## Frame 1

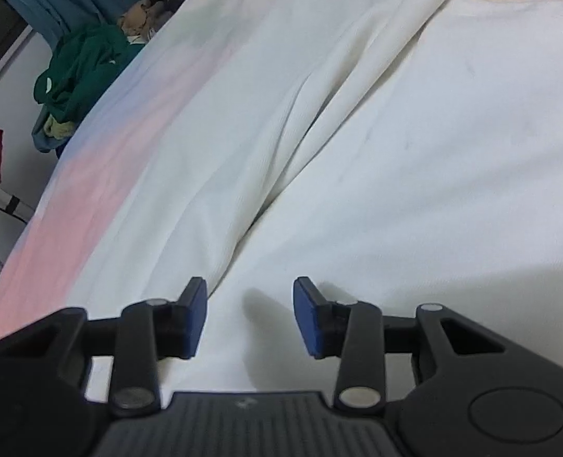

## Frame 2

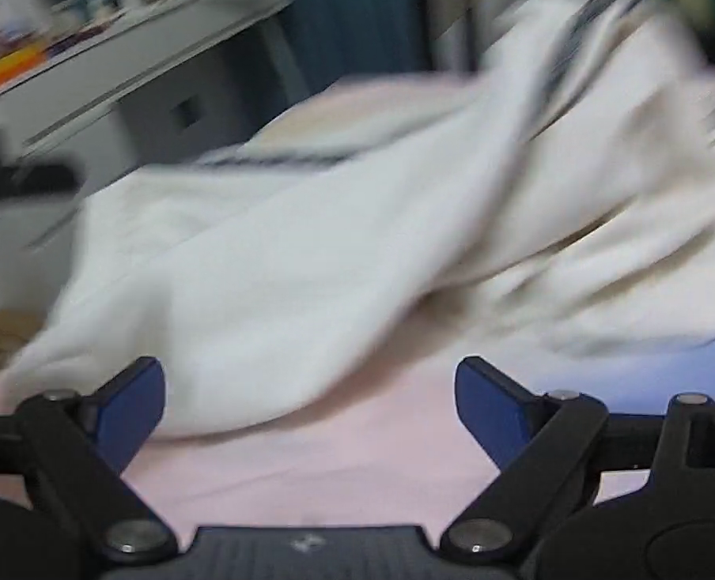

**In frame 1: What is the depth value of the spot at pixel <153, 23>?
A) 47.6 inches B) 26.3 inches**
A

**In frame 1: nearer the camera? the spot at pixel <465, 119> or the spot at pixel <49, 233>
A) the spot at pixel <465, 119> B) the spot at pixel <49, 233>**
A

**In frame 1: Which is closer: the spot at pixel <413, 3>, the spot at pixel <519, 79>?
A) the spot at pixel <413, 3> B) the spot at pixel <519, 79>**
B

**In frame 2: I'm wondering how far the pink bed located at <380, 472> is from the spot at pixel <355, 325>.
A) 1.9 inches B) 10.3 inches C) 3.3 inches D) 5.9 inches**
C

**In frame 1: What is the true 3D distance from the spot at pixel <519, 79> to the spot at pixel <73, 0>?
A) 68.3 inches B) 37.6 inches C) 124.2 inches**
A

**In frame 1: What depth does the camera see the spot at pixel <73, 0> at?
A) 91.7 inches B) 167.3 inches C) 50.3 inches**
C

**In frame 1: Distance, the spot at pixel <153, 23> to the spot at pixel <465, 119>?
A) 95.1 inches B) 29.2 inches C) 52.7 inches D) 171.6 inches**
C

